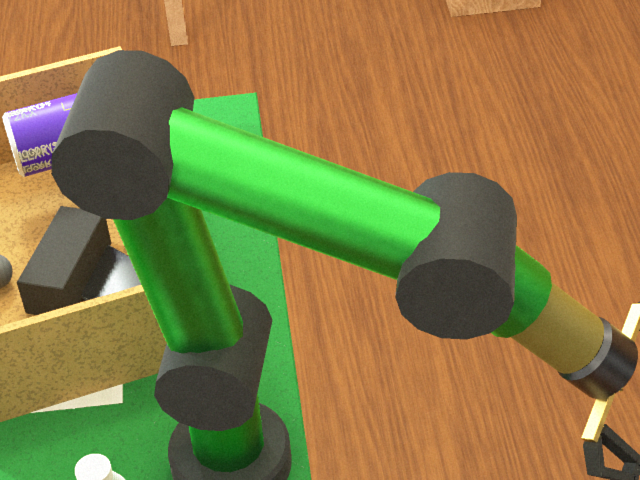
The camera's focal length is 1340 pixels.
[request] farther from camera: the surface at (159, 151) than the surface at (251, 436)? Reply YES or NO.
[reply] NO.
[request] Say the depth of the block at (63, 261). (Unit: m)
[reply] 1.41
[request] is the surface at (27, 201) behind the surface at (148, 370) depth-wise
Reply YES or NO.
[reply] YES.
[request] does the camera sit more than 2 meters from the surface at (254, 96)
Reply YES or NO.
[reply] NO.
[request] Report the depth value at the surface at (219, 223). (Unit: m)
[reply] 1.52
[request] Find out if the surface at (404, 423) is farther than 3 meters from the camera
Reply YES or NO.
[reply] NO.
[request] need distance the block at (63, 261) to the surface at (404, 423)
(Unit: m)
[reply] 1.16
